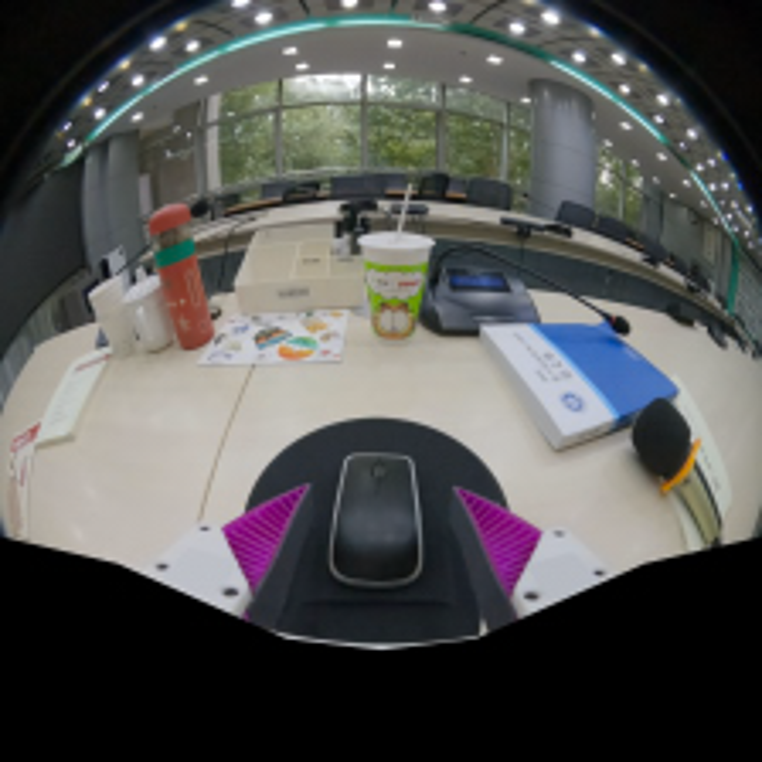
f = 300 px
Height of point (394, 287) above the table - 0.08 metres.
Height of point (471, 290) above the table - 0.04 metres.
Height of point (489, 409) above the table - 0.00 metres.
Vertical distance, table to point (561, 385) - 0.03 metres.
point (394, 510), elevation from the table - 0.03 metres.
